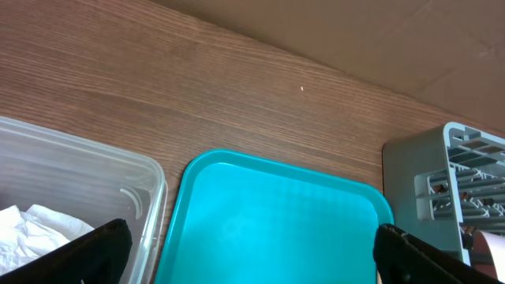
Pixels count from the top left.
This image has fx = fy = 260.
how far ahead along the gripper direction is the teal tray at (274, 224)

179 millimeters

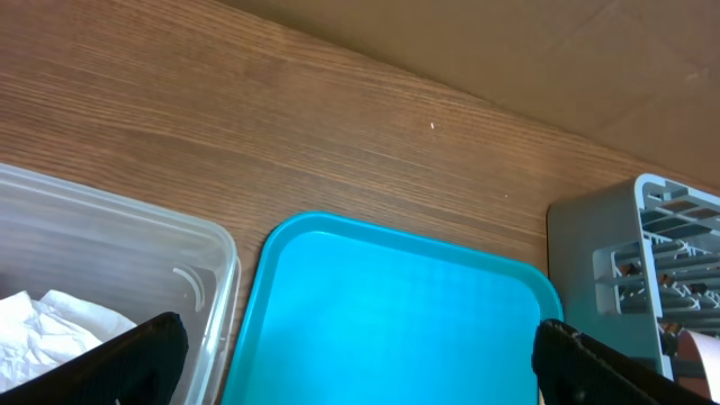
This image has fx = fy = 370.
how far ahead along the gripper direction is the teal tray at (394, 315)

183 millimeters

